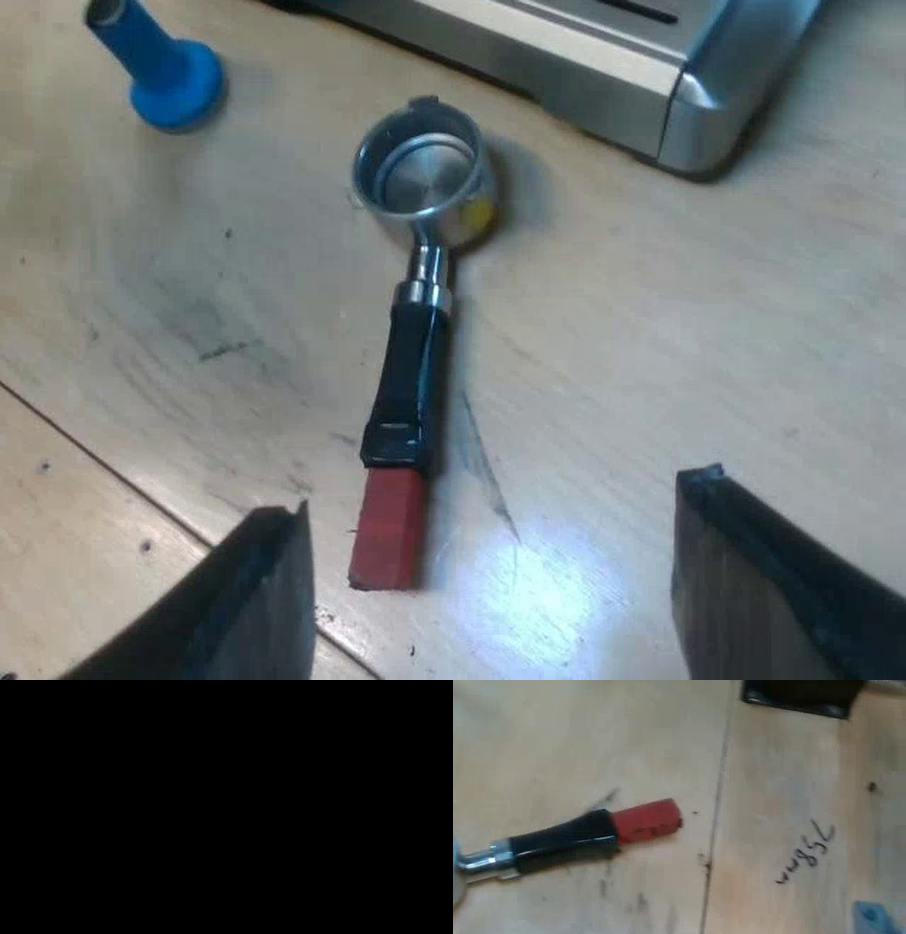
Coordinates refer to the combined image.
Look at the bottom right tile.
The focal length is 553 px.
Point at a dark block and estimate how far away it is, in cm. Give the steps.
Pixel: (800, 682)
Endpoints: (741, 686), (862, 686)
Size in pixels = 862 - 741 = 121 px
True size ~ 9.5 cm
Distance from the camera = focal length * true size / size in pixels = 553 * 9.5 / 121 = 43.4 cm
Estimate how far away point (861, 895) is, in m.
0.387
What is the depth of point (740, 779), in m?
0.432
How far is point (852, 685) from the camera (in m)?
0.449
